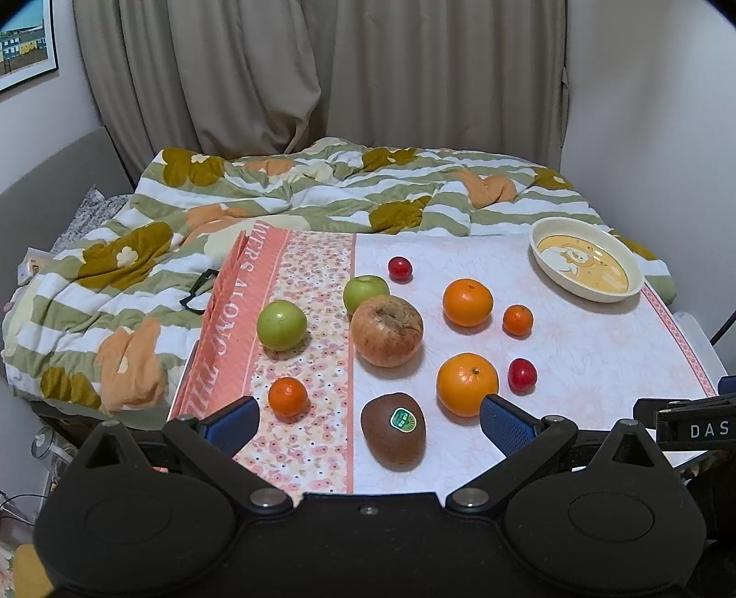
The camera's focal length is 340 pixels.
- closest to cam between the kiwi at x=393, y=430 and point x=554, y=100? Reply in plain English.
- That's the kiwi at x=393, y=430.
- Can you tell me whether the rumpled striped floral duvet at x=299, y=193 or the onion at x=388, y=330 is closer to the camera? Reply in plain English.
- The onion is closer to the camera.
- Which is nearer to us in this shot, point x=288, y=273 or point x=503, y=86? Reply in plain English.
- Point x=288, y=273 is nearer the lens.
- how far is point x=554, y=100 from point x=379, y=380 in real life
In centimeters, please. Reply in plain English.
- Around 152.6 centimeters, point to point.
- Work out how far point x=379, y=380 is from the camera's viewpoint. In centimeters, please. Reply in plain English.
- It's about 34.2 centimeters away.
